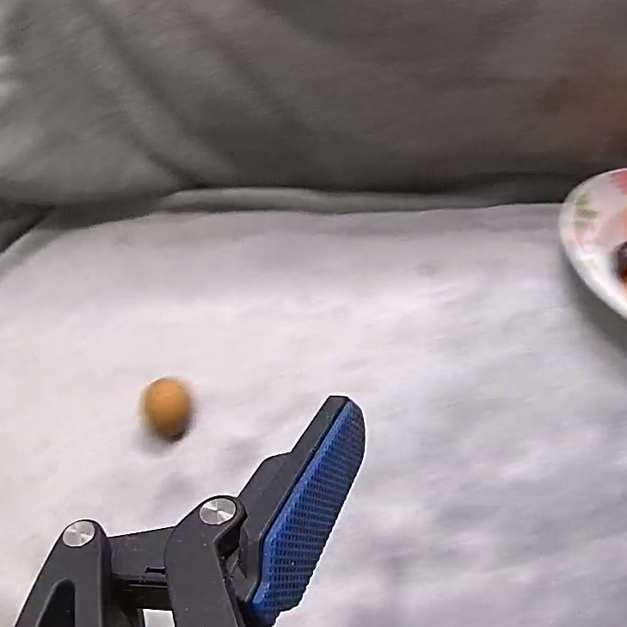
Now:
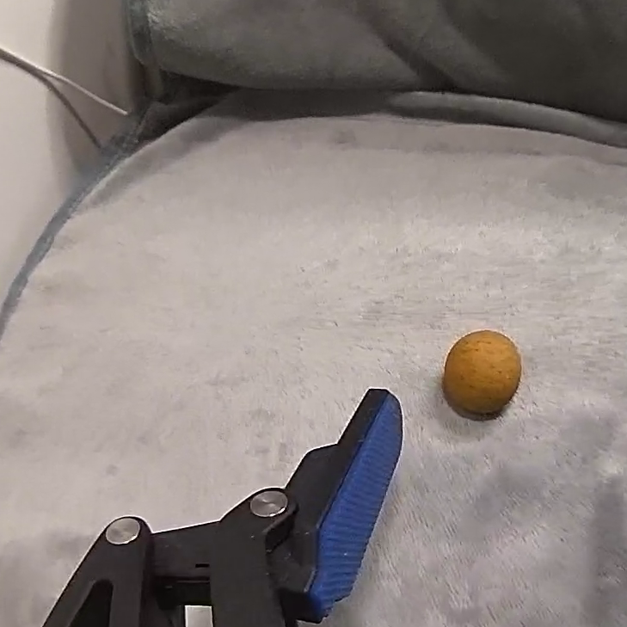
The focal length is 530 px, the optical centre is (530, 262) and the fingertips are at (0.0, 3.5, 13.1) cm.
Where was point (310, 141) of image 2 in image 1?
[100, 244]
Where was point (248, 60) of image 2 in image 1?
[55, 184]
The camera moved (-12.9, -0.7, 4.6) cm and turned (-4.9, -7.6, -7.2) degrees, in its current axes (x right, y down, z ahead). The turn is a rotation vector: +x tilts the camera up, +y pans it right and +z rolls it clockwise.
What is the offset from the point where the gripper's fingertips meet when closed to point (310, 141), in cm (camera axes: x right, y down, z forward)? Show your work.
In image 1: (100, 244)
Lens distortion: too large to triangulate
Depth ~ 25.5 cm
Right of the camera ~ -11.5 cm
Down from the camera ~ -6.3 cm
From the fingertips = (right, down, depth) - fingertips = (-11.5, -6.3, 25.5) - (0.0, 3.5, 13.1) = (-11.5, -9.8, 12.4) cm
Would closing now pinch that exact spot? no
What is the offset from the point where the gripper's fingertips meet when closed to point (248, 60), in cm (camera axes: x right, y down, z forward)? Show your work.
In image 1: (55, 184)
Lens distortion: too large to triangulate
Depth ~ 23.2 cm
Right of the camera ~ -14.6 cm
Down from the camera ~ -10.4 cm
From the fingertips = (right, down, depth) - fingertips = (-14.6, -10.4, 23.2) - (0.0, 3.5, 13.1) = (-14.6, -13.9, 10.1) cm
Would closing now pinch that exact spot? no
